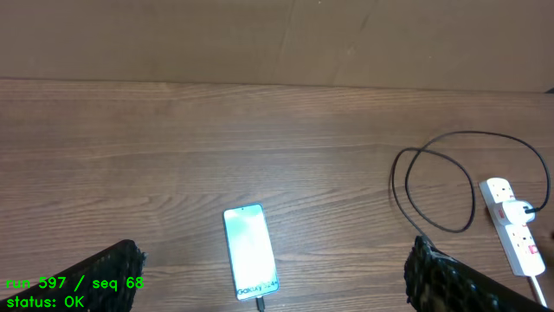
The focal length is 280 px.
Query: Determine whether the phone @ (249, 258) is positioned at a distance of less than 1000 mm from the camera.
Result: yes
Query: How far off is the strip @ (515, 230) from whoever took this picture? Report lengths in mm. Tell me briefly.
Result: I'd say 600 mm.
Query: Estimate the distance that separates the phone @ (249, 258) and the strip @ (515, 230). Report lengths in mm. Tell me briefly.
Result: roughly 572 mm
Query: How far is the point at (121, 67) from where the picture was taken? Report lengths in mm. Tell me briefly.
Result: The point at (121, 67) sits about 564 mm away.
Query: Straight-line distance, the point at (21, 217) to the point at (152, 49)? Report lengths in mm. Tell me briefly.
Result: Estimated: 370 mm.
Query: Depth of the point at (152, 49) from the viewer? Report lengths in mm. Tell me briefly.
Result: 530 mm or so.
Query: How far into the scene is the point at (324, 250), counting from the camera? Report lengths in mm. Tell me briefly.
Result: Its depth is about 541 mm.
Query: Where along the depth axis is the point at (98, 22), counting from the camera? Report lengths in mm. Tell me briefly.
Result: The depth is 467 mm.
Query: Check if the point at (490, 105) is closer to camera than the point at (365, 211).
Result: no
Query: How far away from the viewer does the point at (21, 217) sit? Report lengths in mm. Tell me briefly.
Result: Close to 472 mm.
